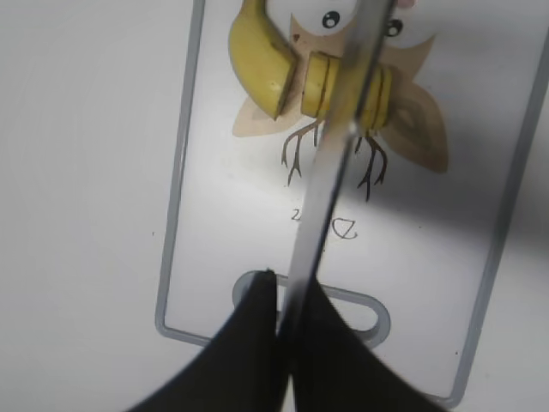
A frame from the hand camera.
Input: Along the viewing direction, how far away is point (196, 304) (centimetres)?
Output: 30.9 centimetres.
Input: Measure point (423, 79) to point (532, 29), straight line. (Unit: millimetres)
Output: 66 millimetres.
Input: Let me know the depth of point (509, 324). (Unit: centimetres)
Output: 28.0 centimetres.
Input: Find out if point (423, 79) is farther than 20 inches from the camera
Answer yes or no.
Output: No.
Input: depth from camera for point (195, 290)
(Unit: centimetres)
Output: 30.7 centimetres.
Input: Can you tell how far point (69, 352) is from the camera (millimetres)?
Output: 340 millimetres.
